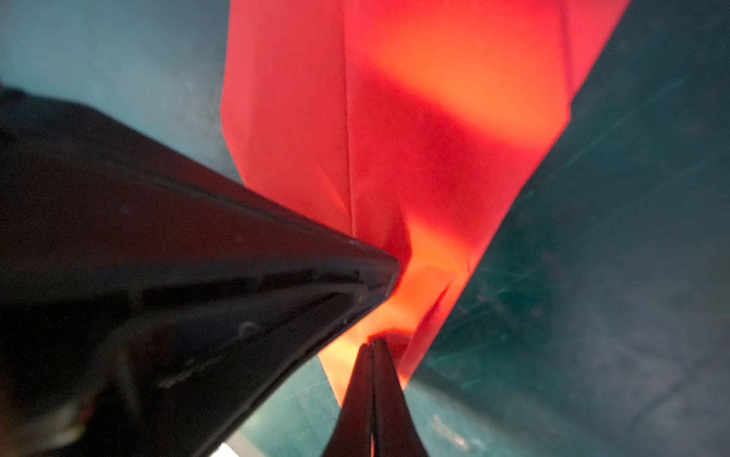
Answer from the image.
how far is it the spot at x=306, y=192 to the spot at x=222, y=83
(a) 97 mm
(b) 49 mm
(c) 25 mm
b
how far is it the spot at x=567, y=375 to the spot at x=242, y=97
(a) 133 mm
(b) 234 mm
a
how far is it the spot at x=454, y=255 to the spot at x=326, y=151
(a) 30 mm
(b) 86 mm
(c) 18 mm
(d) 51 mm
d
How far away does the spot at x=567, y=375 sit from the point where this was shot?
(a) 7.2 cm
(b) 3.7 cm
a
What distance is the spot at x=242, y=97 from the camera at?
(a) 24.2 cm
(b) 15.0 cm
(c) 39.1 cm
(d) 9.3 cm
d
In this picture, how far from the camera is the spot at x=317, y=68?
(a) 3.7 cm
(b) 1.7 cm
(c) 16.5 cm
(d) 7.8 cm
d
